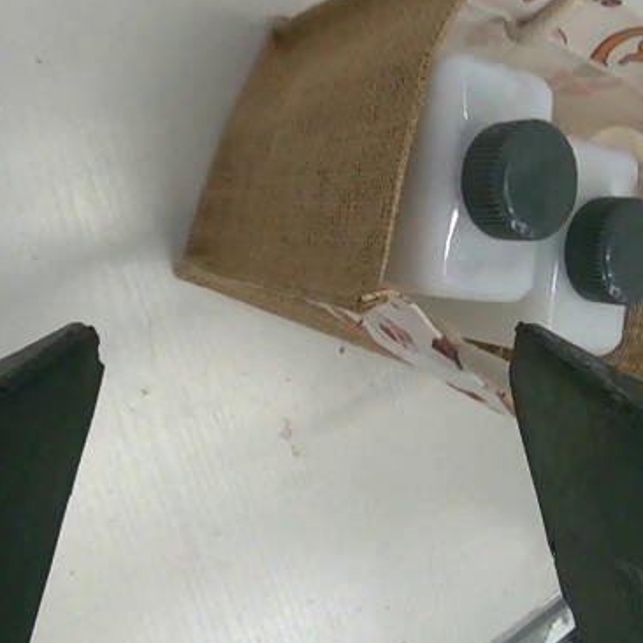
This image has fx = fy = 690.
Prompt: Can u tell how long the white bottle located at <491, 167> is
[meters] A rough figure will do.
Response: 0.07 m

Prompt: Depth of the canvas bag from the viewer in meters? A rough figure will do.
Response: 0.26 m

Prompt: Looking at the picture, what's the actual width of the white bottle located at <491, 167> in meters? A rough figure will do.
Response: 0.05 m

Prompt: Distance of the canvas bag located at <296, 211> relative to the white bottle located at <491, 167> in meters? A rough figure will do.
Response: 0.09 m

